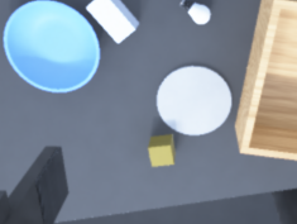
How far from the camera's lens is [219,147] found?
0.479 m

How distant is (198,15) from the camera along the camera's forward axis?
39.2 cm

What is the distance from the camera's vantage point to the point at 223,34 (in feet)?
1.366

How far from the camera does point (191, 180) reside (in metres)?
0.506

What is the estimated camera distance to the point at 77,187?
533mm

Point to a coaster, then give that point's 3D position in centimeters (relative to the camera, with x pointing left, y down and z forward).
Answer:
[193,100], at (-5.6, -1.4, 45.1)

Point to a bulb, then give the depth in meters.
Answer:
(196, 10), 0.393 meters

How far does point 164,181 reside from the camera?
51.2 centimetres

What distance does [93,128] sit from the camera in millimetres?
490
